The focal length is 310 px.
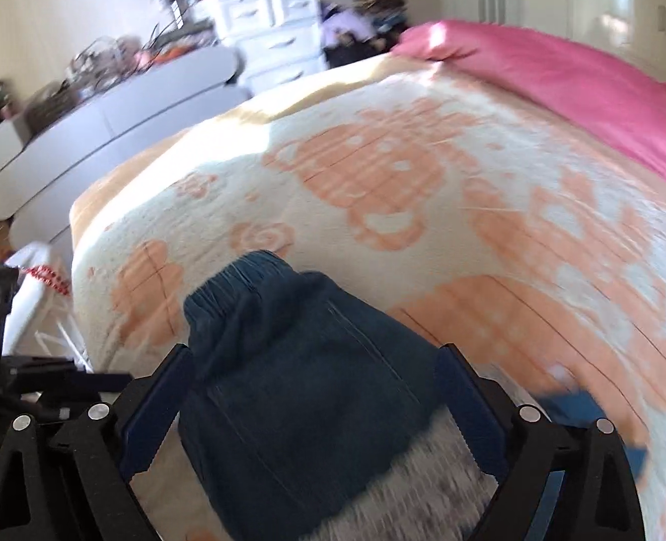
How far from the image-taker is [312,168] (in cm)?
37.6

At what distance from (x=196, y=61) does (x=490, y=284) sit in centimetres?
128.1

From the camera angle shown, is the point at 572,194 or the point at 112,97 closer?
the point at 572,194

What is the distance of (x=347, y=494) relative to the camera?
0.487 feet

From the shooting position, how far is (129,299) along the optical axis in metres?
0.267

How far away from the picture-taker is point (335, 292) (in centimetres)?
22.3

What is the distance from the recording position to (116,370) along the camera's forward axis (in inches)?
8.64

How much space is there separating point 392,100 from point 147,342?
1.804ft

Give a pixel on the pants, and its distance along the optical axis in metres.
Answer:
(307, 398), 0.183 metres

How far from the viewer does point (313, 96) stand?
567 millimetres

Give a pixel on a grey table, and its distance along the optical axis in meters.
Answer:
(111, 116), 0.819 meters

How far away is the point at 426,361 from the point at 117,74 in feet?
5.058

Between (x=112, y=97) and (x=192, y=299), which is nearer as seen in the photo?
(x=192, y=299)

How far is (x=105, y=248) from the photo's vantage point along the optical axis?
0.321 meters

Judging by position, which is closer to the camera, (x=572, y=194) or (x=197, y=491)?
(x=197, y=491)

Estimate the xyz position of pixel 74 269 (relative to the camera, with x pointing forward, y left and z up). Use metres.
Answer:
(0.314, 0.350, -0.001)

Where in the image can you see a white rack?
(41, 297)

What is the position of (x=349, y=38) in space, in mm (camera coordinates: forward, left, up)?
(1293, -107, 1214)

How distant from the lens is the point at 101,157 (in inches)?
34.19

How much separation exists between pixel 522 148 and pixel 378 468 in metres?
0.467

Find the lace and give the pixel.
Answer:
(388,514)
